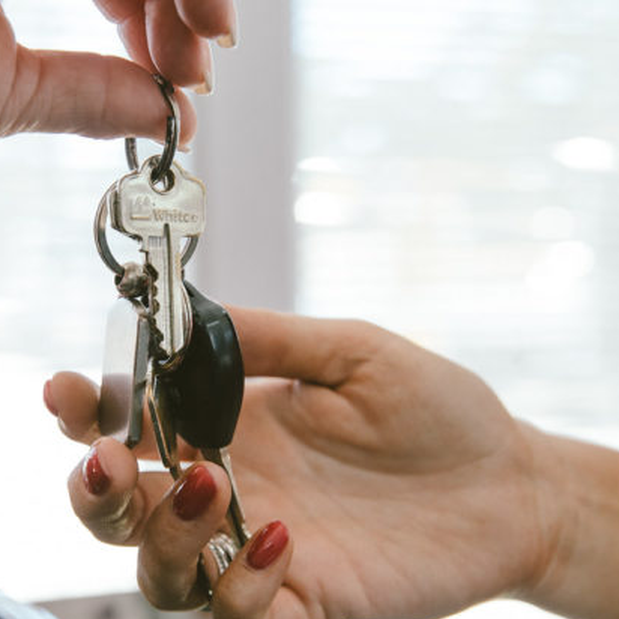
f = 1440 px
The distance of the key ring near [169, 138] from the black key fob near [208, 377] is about 7 cm.
